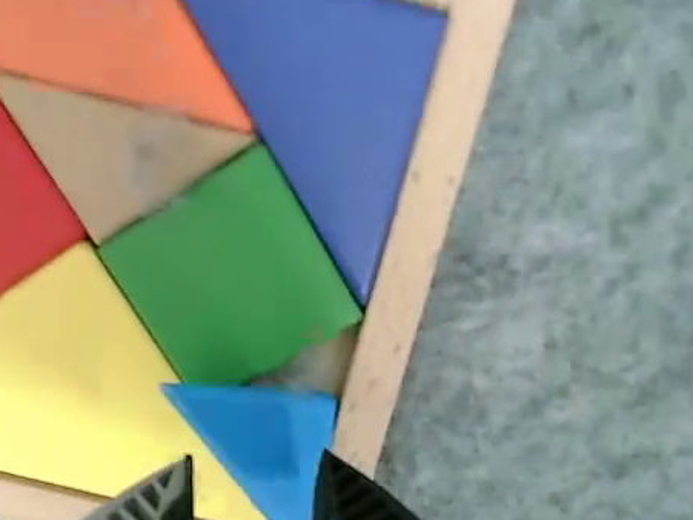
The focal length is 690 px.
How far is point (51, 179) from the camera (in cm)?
12.3
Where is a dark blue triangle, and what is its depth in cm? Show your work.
Location: (328, 71)
Edge pixels: (271, 149), (436, 52)
Size in the image = √((436 − 271)² + (149 − 52)²) = 191 px
True size ≈ 3.1 cm
Depth = focal length × true size ÷ size in the image = 690 × 3.1 ÷ 191 = 11.2 cm
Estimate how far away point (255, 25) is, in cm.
11.3
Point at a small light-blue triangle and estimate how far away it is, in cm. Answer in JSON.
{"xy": [269, 436], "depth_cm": 13.6}
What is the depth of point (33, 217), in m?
0.125
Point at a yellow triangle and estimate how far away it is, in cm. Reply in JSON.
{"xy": [40, 390], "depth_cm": 13.6}
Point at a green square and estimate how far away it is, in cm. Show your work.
Location: (229, 274)
Edge pixels: (179, 197), (285, 361)
Size in the image = √((285 − 179)² + (361 − 197)²) = 195 px
True size ≈ 3.6 cm
Depth = focal length × true size ÷ size in the image = 690 × 3.6 ÷ 195 = 12.7 cm
